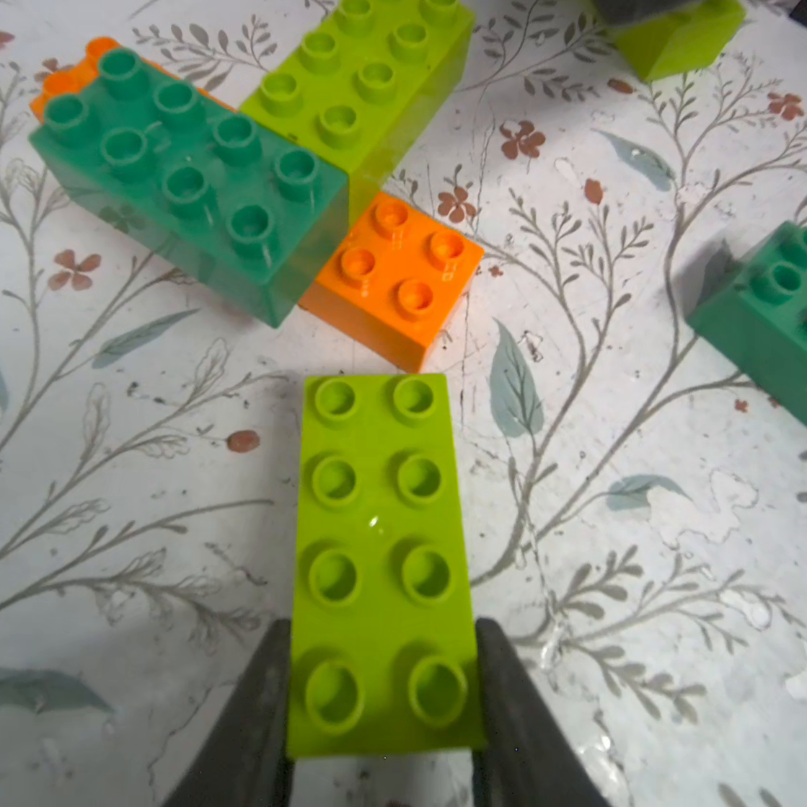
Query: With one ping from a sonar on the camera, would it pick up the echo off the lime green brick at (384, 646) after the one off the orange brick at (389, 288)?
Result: no
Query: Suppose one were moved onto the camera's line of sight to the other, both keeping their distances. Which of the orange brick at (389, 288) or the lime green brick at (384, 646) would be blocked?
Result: the orange brick
